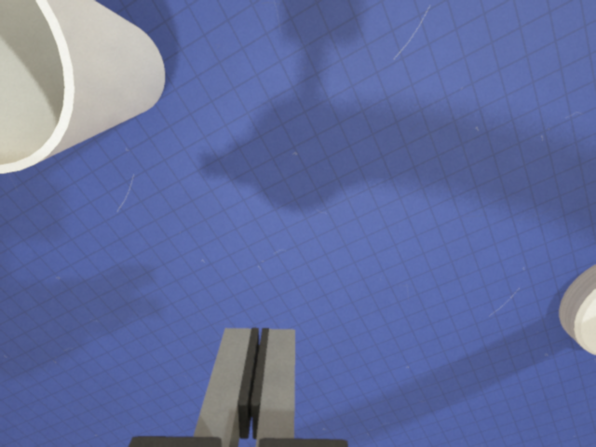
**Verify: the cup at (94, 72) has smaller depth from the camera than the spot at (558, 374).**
Yes

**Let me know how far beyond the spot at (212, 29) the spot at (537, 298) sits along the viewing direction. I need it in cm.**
7.2

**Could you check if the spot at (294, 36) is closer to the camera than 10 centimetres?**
No

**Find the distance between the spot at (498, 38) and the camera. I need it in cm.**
20.2

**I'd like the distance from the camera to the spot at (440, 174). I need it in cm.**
23.6

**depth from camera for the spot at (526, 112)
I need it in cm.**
21.9

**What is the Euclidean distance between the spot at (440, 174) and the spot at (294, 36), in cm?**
13.5

